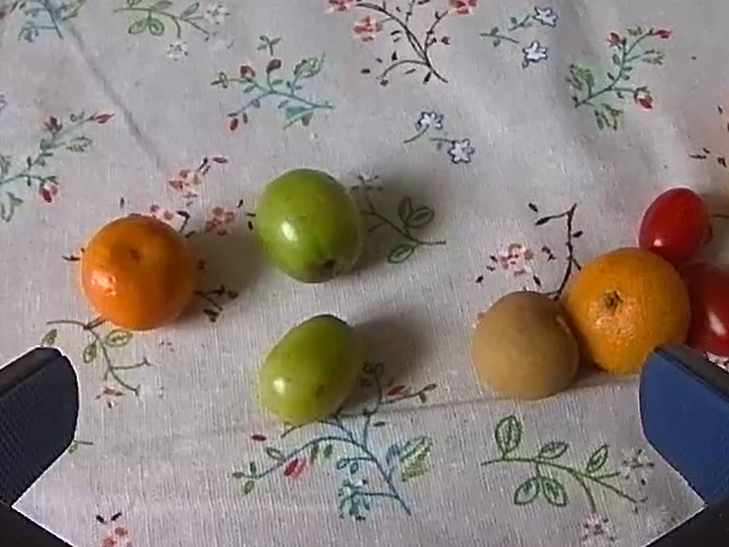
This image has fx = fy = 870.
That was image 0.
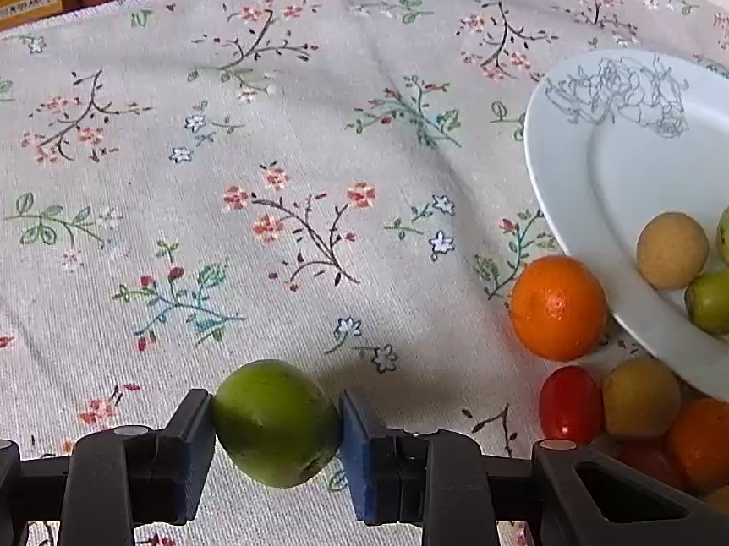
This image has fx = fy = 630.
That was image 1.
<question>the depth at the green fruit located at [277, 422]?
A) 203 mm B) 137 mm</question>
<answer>B</answer>
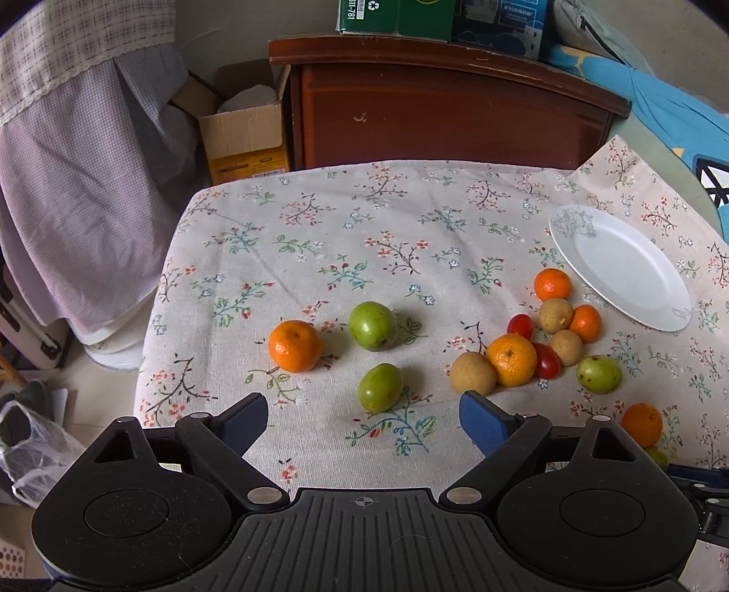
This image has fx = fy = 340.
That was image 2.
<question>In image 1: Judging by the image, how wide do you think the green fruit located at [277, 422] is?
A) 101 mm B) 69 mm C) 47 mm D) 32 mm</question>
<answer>D</answer>
